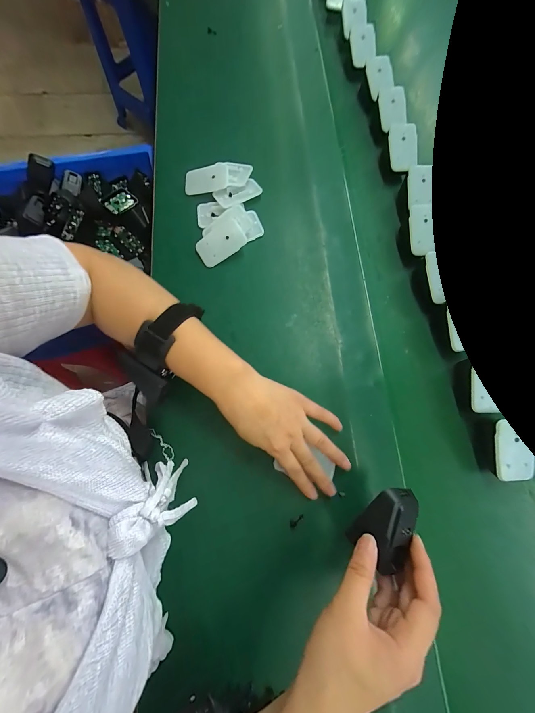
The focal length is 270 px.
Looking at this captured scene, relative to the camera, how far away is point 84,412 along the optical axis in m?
0.192

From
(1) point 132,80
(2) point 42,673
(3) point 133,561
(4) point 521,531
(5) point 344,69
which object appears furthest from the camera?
(1) point 132,80

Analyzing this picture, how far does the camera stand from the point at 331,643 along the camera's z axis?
18.9 centimetres

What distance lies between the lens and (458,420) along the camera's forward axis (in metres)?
0.331

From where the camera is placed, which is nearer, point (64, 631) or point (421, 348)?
point (64, 631)

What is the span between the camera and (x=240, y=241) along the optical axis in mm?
367

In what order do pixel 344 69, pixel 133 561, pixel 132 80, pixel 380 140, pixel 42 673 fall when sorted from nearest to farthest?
pixel 42 673 < pixel 133 561 < pixel 380 140 < pixel 344 69 < pixel 132 80

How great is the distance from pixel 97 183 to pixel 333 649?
81.8 centimetres

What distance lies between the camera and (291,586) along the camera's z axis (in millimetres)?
287

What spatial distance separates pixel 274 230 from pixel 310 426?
0.276 m

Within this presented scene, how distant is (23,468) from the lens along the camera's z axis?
0.140 meters

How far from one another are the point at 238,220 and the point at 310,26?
439mm

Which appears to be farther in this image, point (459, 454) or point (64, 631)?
point (459, 454)

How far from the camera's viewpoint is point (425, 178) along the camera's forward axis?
37.1 centimetres

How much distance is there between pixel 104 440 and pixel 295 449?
174 mm

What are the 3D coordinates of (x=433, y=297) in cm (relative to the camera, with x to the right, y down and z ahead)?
(21.4, -7.6, 34.3)

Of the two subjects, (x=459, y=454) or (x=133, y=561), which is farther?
(x=459, y=454)

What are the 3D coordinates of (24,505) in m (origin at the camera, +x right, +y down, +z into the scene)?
(-0.131, 0.080, 0.144)

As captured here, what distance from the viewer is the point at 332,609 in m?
0.202

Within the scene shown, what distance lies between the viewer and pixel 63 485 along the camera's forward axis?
15.4 centimetres

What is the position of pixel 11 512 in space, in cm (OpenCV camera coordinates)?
(-13.3, 8.1, 13.9)

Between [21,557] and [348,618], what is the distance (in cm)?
21.2

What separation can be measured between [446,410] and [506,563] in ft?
0.559
